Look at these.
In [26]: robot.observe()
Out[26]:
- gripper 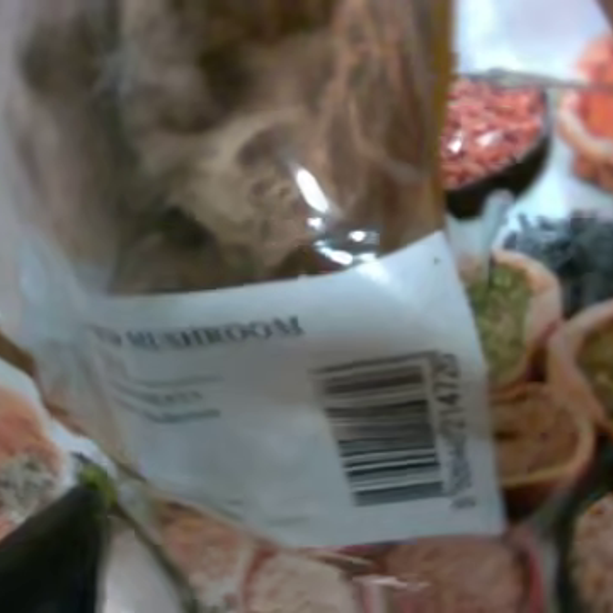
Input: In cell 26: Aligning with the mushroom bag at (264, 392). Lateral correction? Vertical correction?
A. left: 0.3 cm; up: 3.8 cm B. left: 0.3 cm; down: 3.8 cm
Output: A.
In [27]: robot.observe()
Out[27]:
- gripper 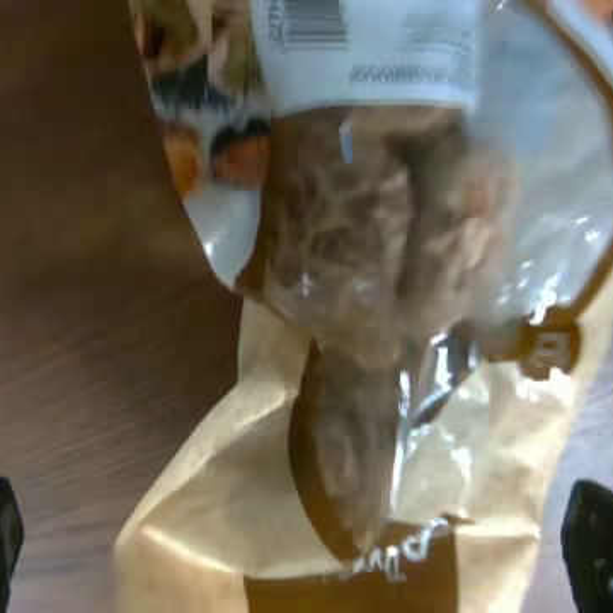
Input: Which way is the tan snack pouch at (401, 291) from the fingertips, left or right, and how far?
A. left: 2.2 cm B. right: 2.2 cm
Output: B.
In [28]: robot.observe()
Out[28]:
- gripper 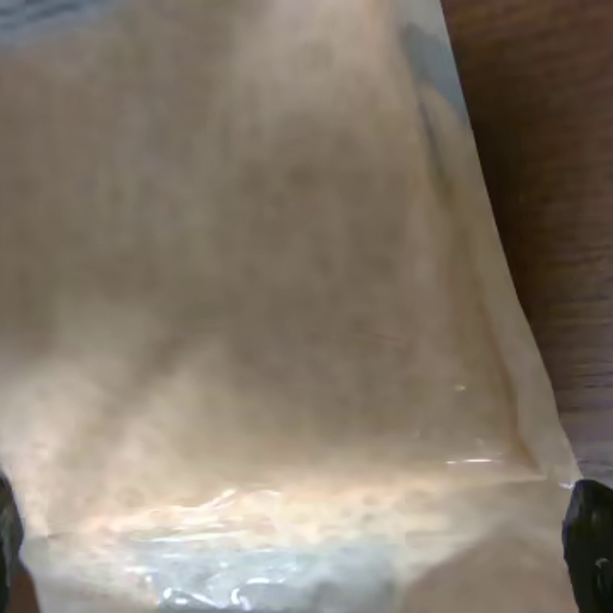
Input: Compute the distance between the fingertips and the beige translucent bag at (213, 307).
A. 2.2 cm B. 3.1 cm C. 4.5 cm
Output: C.
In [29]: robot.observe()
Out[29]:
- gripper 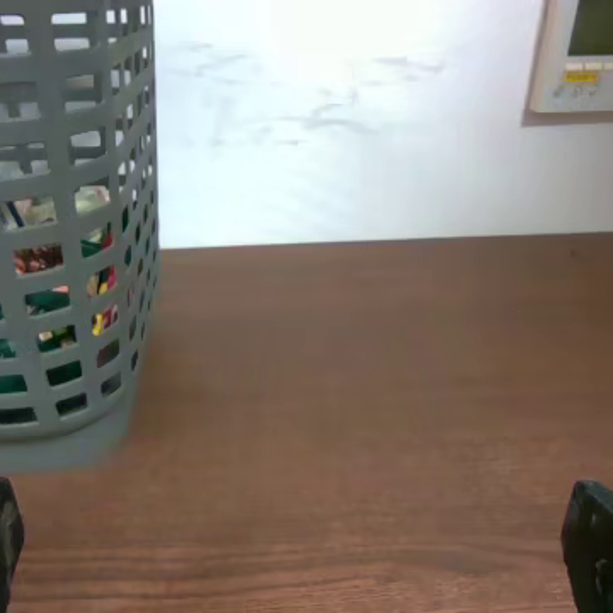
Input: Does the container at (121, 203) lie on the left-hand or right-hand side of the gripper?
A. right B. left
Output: B.
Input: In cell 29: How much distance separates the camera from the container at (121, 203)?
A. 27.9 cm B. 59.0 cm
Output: A.
